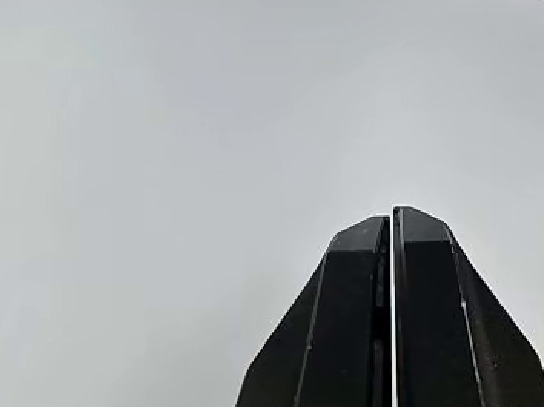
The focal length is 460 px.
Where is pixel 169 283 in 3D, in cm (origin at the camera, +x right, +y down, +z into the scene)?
(-3.1, 2.5, 15.2)

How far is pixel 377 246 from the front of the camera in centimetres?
7.9

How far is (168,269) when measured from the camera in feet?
0.51

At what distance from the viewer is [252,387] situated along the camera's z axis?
0.202 feet

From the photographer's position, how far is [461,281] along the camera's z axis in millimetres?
66

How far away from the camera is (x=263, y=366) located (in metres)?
0.06

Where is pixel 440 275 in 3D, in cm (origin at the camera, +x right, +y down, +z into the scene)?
(2.6, 1.1, 6.8)

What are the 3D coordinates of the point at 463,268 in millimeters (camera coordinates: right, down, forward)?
(30, 10, 69)

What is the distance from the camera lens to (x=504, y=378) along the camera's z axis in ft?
0.18

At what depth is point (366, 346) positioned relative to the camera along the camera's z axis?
62 mm

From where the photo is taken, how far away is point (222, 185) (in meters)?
0.19

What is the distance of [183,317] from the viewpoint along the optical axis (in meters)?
0.14
